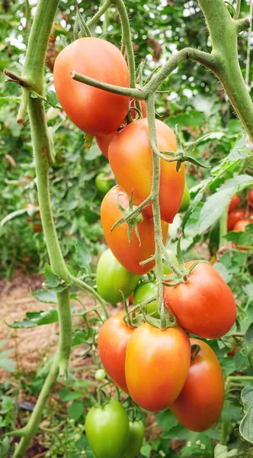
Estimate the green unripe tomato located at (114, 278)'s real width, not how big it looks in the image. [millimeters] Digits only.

47

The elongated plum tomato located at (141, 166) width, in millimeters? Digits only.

47

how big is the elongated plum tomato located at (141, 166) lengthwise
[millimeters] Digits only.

71

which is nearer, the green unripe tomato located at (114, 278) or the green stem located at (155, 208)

green stem

